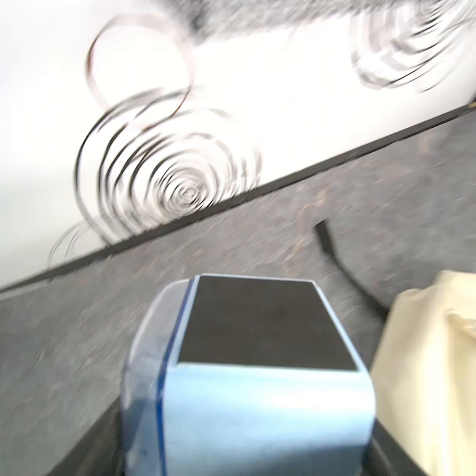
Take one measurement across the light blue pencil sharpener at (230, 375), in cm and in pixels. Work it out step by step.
Actual span ≈ 6.4 cm
Edge pixels: (123, 375), (368, 375)
Apparent span = 368 - 123 = 245 px
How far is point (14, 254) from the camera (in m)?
0.41
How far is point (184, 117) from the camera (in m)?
0.38
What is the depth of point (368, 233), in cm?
45.1
